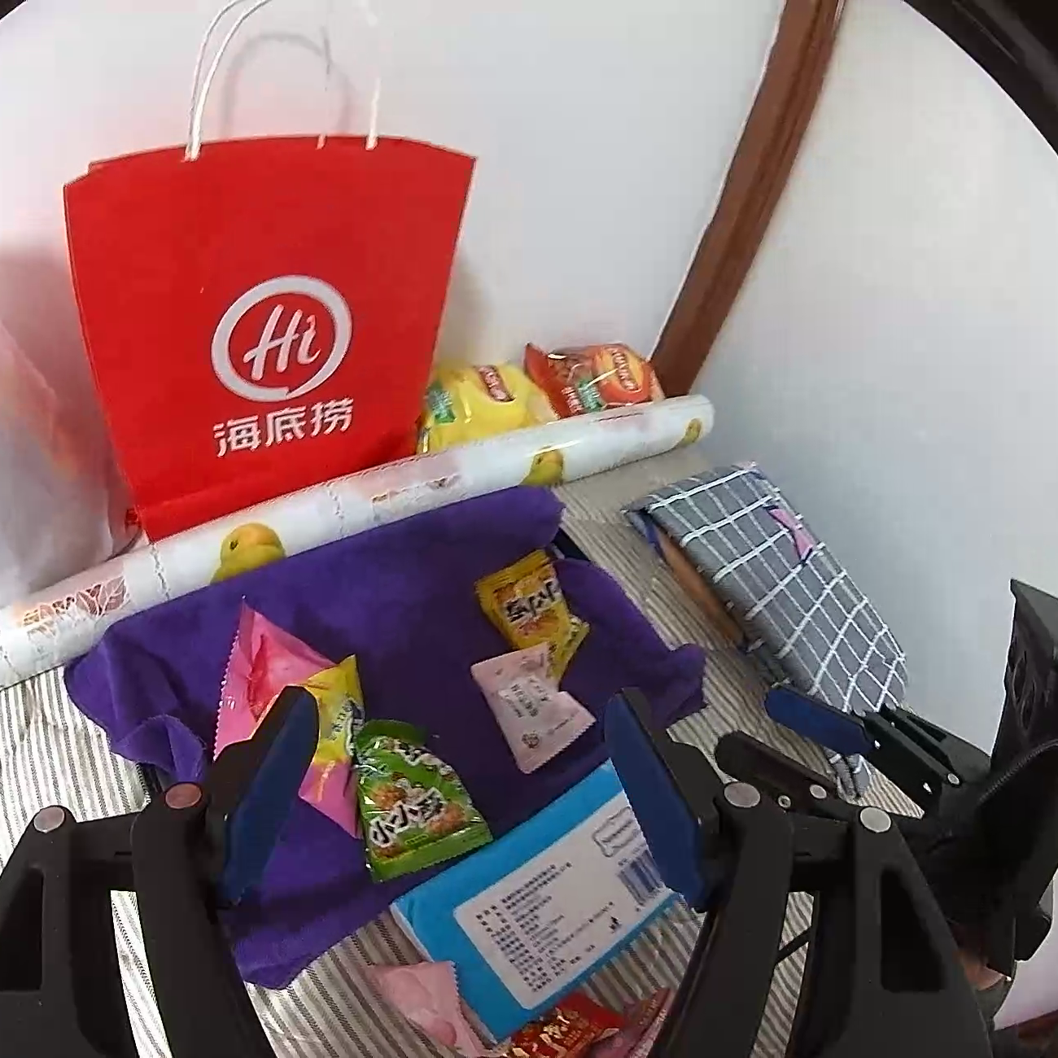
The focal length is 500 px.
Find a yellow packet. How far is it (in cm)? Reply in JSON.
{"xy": [531, 607], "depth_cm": 31.3}
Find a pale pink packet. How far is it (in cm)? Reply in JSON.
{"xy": [536, 708], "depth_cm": 28.8}
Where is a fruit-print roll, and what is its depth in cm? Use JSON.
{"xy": [325, 512], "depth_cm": 31.5}
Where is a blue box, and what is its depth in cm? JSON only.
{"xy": [527, 904], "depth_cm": 18.7}
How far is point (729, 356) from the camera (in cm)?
60.2
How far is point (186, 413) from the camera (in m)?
0.26
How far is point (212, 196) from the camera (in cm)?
16.6
